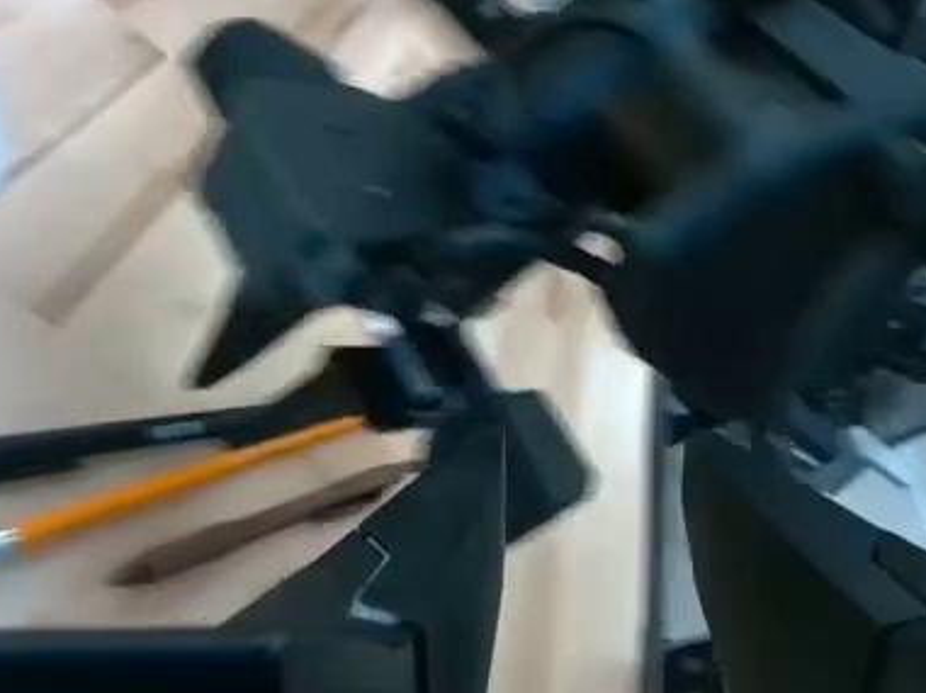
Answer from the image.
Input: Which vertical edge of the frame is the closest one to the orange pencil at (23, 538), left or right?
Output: left
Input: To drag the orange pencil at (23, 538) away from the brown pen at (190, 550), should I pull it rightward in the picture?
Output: no
